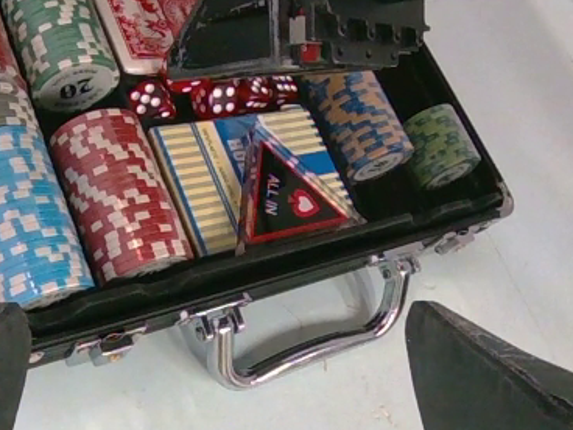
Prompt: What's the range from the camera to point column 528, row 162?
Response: 47.5cm.

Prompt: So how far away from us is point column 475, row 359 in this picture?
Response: 11.2cm.

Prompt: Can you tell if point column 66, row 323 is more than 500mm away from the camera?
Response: No.

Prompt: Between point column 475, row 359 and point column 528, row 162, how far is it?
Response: 39.1cm.

